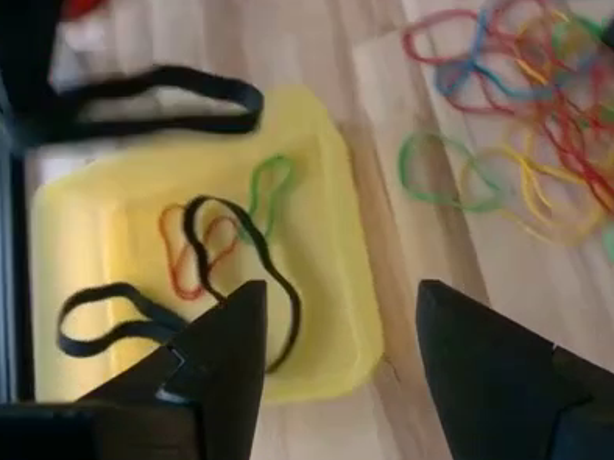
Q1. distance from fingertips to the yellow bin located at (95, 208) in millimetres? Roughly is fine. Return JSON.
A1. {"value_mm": 392}

